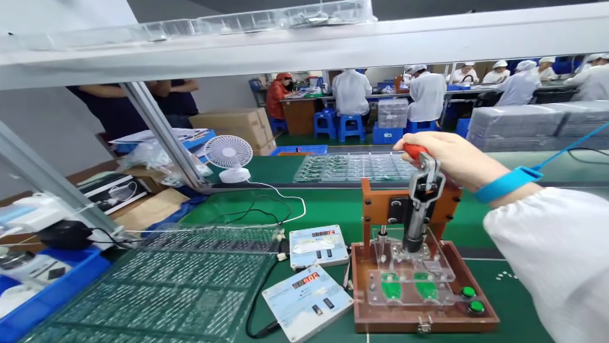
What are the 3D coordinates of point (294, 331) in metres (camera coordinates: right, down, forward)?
(-0.014, 0.316, 0.322)

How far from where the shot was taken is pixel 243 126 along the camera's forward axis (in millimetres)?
2188

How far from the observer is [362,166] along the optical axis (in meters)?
0.96

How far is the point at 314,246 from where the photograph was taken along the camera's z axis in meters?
0.48

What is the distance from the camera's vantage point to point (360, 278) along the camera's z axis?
35.8 cm

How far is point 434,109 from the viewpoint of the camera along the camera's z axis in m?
3.09

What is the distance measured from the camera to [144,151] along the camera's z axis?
95.9cm

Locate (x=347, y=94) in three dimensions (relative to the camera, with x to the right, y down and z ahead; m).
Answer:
(0.637, -1.447, 3.456)

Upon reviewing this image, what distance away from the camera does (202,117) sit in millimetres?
2134

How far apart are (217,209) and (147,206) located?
8.75 inches

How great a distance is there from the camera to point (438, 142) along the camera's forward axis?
241 millimetres

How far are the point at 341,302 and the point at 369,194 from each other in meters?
0.26

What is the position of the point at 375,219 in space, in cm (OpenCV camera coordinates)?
(9.8, 8.8, 30.4)

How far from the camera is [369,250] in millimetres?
360

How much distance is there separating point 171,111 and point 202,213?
1.92m

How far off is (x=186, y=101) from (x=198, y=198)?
200.7cm
